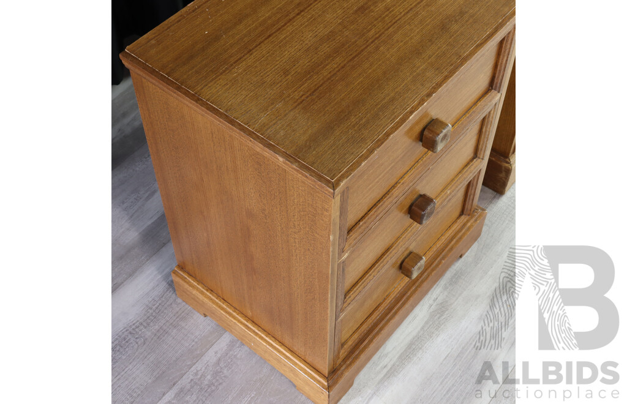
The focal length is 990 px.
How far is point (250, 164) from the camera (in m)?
1.270
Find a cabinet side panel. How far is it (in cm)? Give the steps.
Pixel: (243, 221)
Endpoints: (135, 74), (326, 372)
Size in the image = √((326 - 135)² + (372 - 74)²) = 354 px
Real size ≈ 48.7 cm
Depth = focal length · real size / size in the image = 990 · 48.7 / 354 = 136.2 cm
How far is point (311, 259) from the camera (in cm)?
131.4
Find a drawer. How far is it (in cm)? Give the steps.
Pixel: (414, 130)
Endpoints: (347, 226), (498, 43)
Size in the image = √((498 - 347)² + (226 - 43)²) = 237 px
Real size ≈ 31.6 cm
Depth = focal length · real size / size in the image = 990 · 31.6 / 237 = 132.0 cm
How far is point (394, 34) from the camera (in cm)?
130.3
